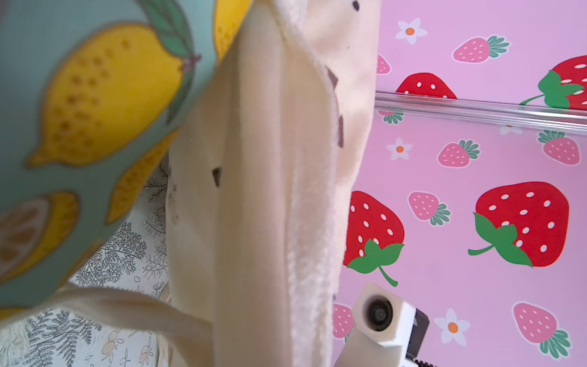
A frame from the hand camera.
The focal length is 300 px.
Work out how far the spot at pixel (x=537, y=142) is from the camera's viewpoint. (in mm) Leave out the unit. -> 674
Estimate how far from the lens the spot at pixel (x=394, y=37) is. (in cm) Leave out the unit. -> 63.3
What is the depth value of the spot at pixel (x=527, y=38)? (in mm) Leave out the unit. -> 542
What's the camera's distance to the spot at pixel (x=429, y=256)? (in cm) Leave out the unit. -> 66.0
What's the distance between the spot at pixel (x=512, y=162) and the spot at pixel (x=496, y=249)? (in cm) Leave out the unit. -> 19.1
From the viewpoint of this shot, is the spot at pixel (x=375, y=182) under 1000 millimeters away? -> Yes.
